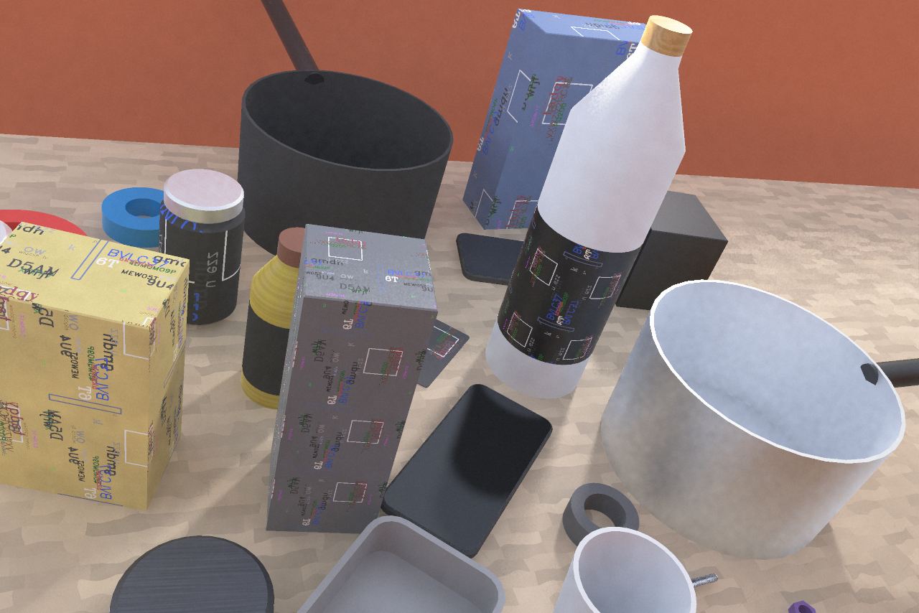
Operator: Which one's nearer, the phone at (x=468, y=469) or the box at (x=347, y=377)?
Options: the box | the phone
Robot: the box
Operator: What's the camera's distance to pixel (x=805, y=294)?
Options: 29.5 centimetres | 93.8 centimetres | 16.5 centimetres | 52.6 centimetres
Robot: 93.8 centimetres
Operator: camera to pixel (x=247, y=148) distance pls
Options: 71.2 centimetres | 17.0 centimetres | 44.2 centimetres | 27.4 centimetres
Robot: 71.2 centimetres
